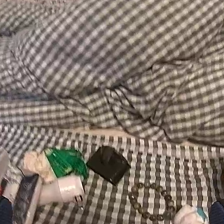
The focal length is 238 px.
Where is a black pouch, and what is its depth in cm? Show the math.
Position in the image: (108, 166)
Edges: (94, 152), (123, 176)
Span in pixels = sqrt((123 - 94)^2 + (176 - 152)^2) = 38 px
True span: about 6.9 cm
Distance from the camera = focal length * true span / span in pixels = 238 * 6.9 / 38 = 43.2 cm
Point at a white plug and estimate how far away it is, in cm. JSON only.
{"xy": [64, 191], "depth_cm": 35.8}
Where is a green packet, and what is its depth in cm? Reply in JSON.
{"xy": [66, 164], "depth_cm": 40.0}
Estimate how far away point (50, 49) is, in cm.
42.6
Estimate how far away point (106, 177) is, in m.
0.400
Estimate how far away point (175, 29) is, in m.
0.398
